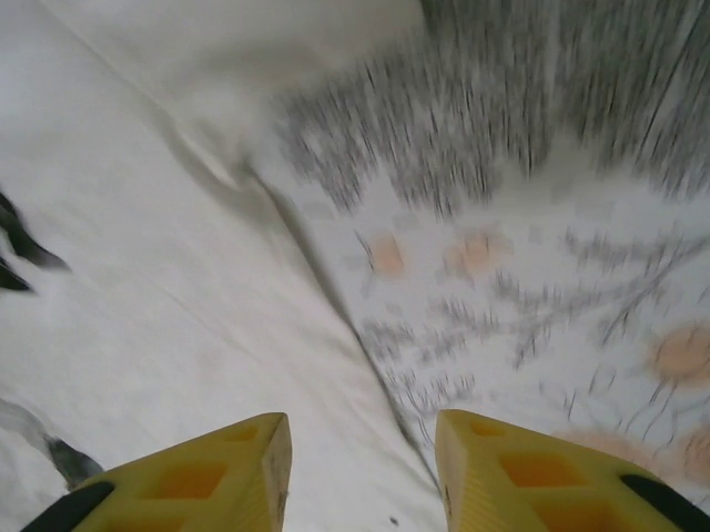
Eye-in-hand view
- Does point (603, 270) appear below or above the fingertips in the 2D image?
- above
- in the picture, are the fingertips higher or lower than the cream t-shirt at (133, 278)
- lower
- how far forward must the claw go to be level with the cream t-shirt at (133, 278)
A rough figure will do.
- 11 centimeters
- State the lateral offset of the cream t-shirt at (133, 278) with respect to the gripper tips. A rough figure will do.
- left by 10 centimeters
